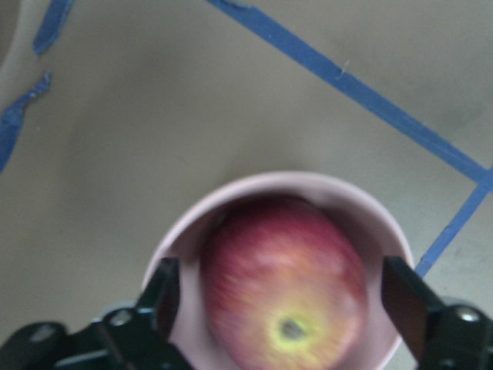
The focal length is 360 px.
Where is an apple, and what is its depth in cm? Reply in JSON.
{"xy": [283, 273], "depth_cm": 14.1}
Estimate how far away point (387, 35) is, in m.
0.182
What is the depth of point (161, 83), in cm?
17.3
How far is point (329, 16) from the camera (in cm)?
17.5
